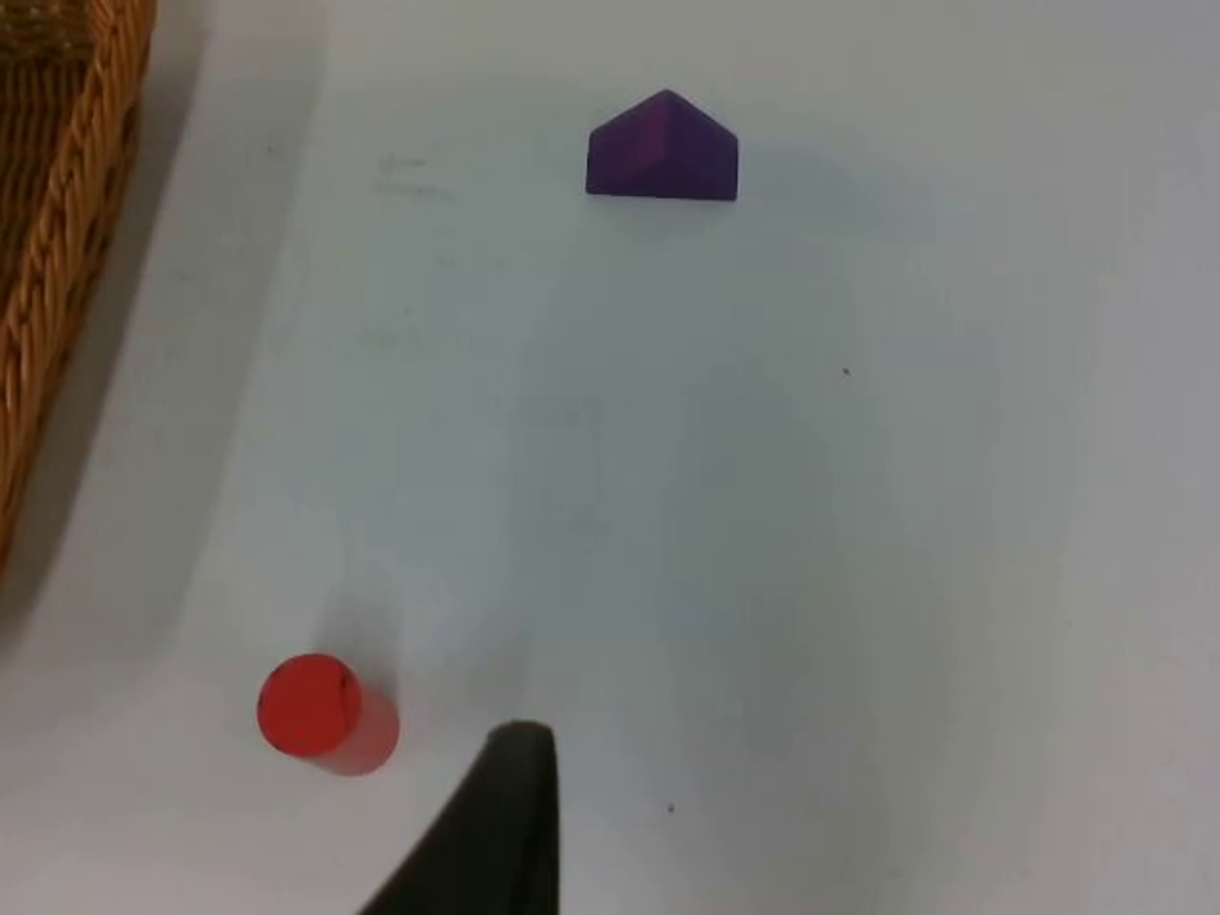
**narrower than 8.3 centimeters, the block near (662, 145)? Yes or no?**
yes

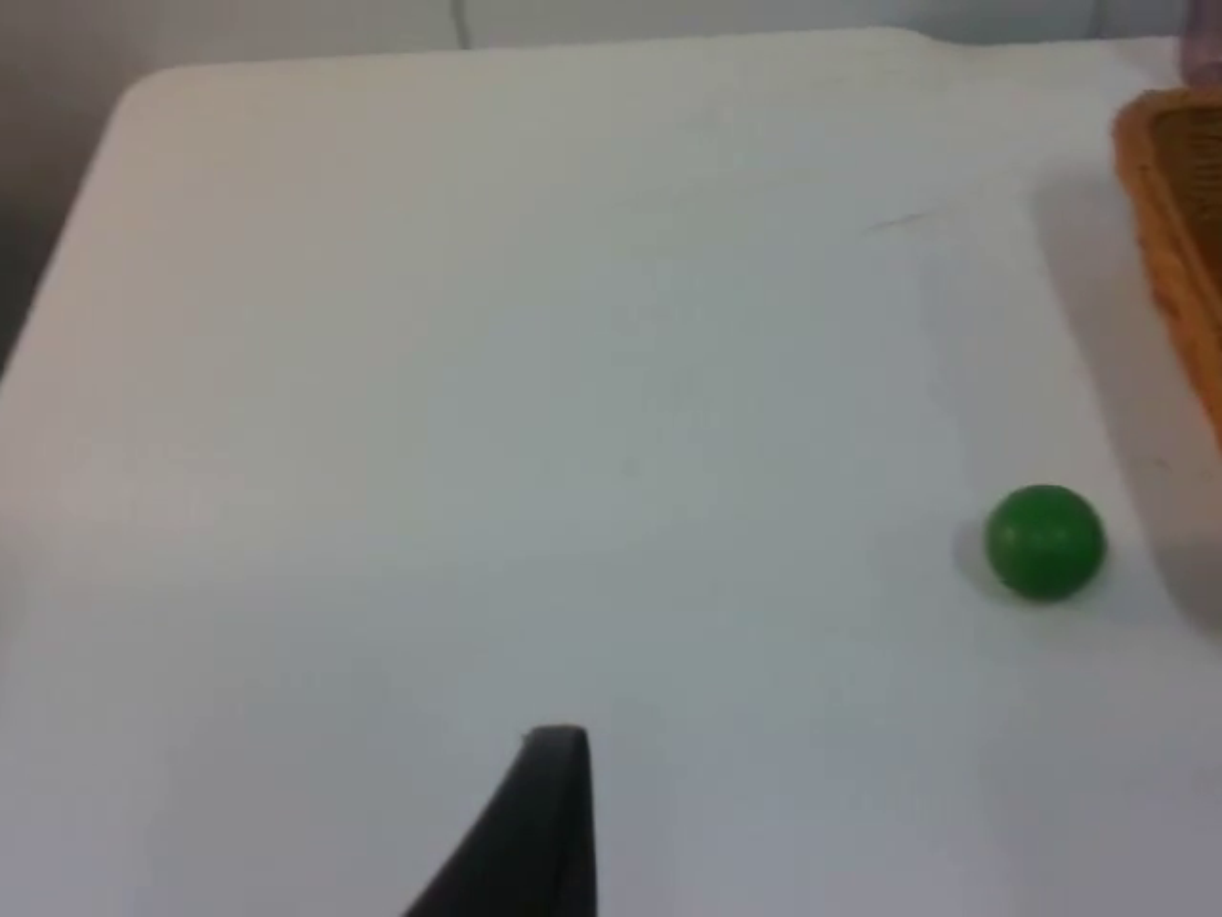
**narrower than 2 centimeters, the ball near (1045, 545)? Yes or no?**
no

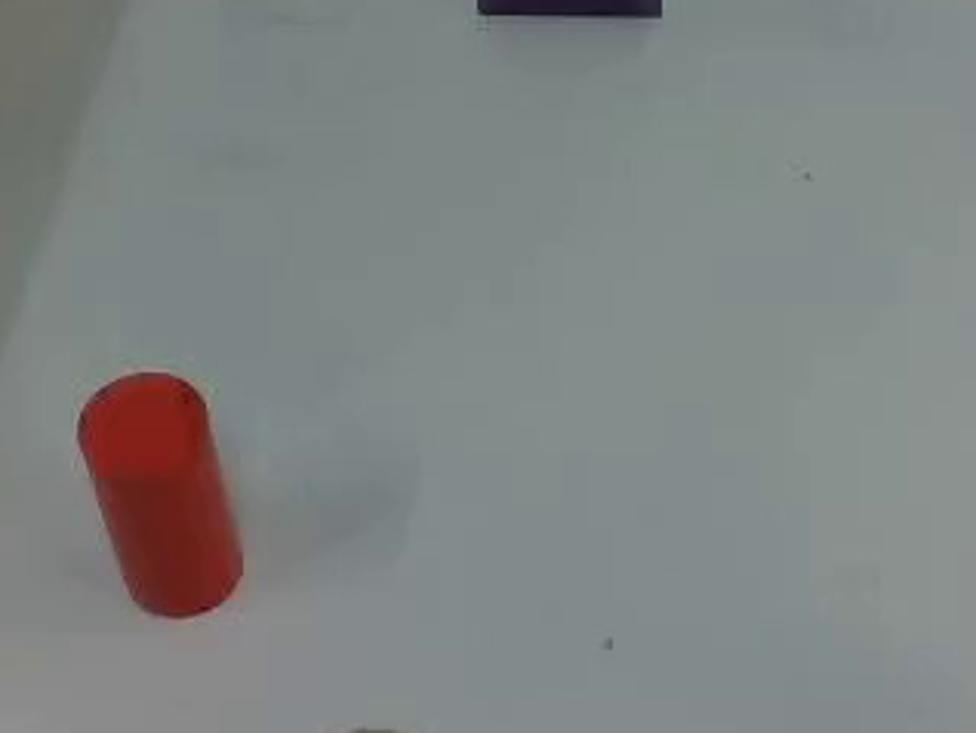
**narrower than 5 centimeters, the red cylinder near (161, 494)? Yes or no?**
yes

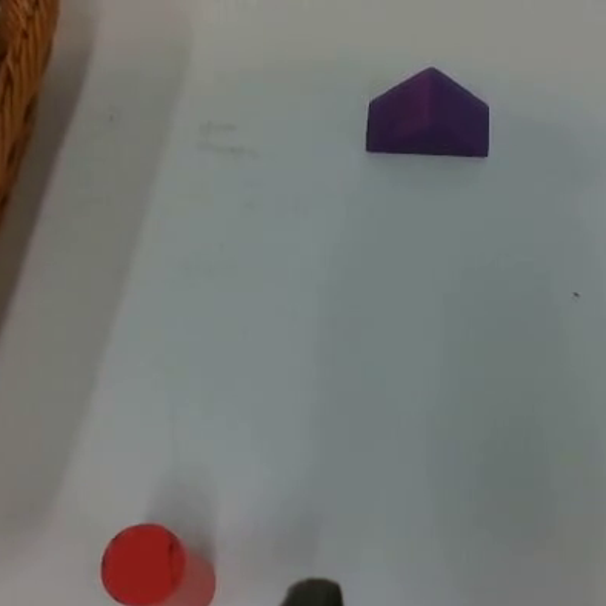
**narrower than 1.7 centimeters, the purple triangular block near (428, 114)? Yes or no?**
no

